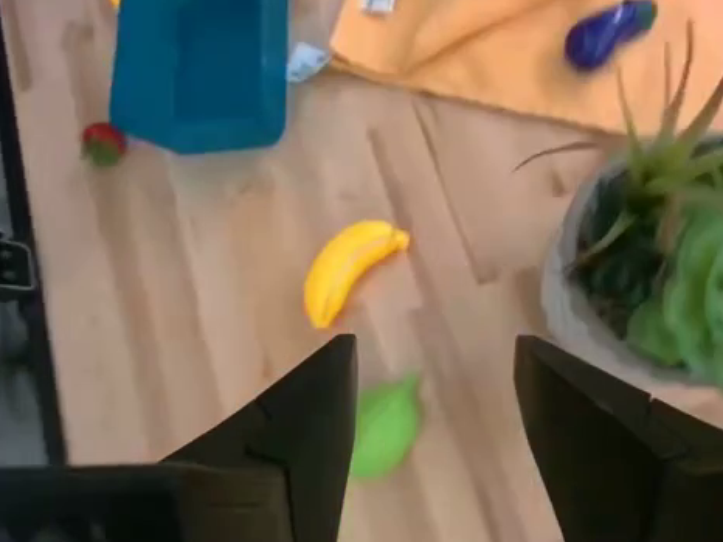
fingertip-to-light green fruit near (388,421) distance:
24.5 centimetres
the banana near (366,241) left/right from fingers:
left by 3.7 centimetres
the banana near (366,241) approach depth from fingertips:
26.3 centimetres
